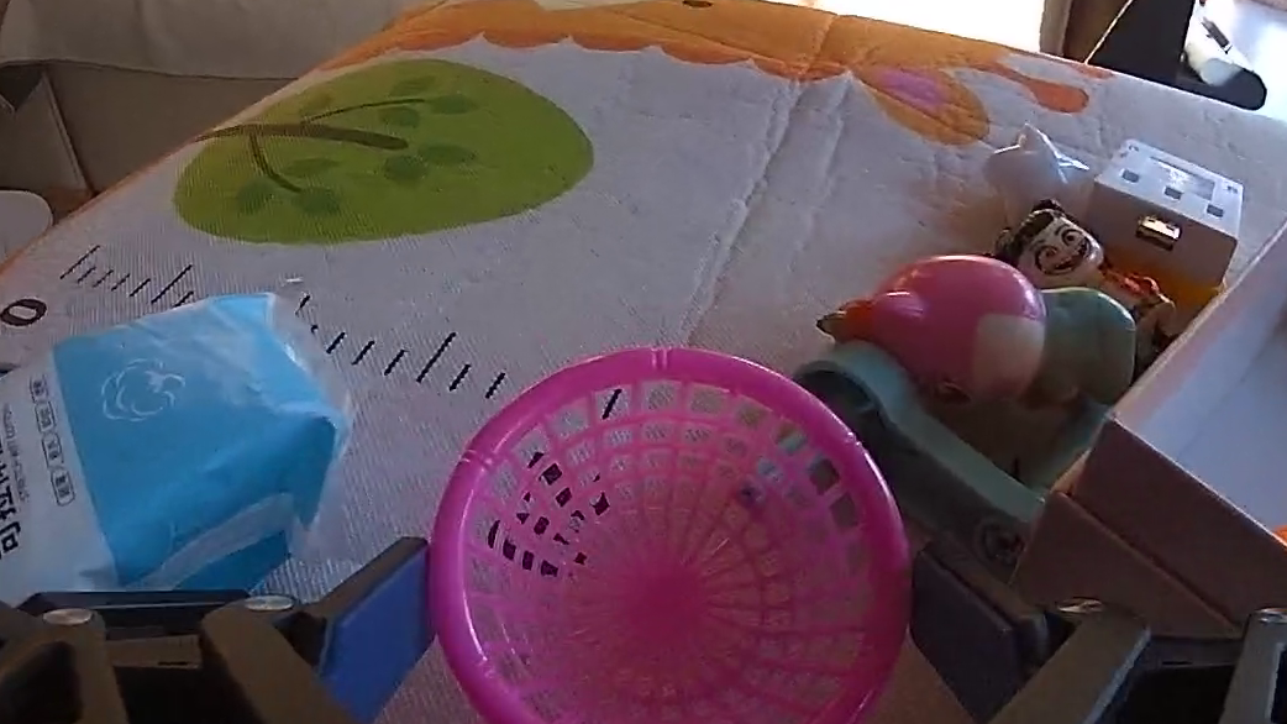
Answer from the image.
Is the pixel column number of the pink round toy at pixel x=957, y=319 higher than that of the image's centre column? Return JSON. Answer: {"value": "yes"}
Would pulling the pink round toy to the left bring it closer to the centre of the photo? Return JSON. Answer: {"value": "yes"}
